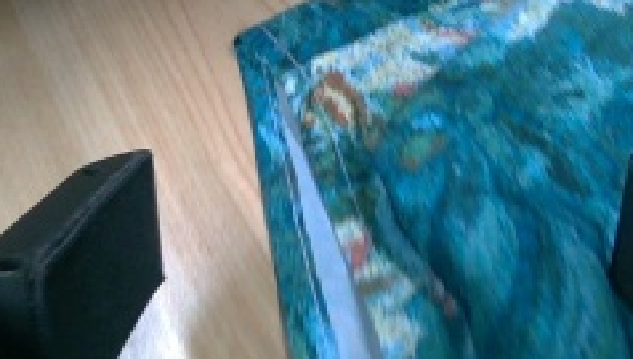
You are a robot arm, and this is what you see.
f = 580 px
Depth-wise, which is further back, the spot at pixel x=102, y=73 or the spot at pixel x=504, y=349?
spot at pixel x=102, y=73
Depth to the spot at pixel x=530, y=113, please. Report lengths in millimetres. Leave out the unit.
112
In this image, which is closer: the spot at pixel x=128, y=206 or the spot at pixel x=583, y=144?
spot at pixel x=128, y=206
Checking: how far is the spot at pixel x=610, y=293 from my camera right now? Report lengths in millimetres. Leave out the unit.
87
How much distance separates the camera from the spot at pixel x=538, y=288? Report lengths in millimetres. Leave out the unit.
90
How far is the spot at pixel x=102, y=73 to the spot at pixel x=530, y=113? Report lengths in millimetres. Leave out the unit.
99
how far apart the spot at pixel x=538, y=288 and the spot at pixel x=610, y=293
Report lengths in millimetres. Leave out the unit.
10
